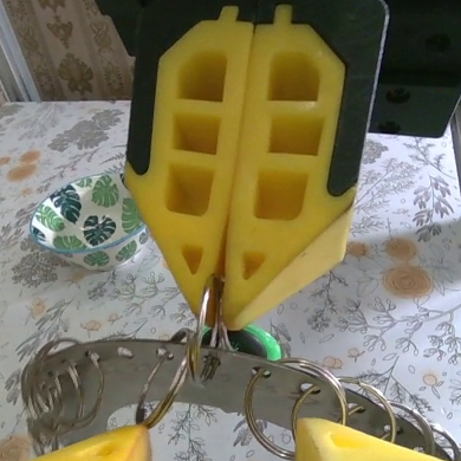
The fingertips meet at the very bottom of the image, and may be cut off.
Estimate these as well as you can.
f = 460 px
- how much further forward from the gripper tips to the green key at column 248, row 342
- about 0.029 metres
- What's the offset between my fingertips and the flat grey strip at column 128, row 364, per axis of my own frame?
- left 0.023 metres; up 0.002 metres; forward 0.024 metres
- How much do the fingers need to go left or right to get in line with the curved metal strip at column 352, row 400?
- right 0.031 metres
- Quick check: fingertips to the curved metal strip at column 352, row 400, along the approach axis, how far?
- about 0.016 metres
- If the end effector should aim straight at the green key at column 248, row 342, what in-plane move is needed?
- right 0.007 metres; up 0.006 metres
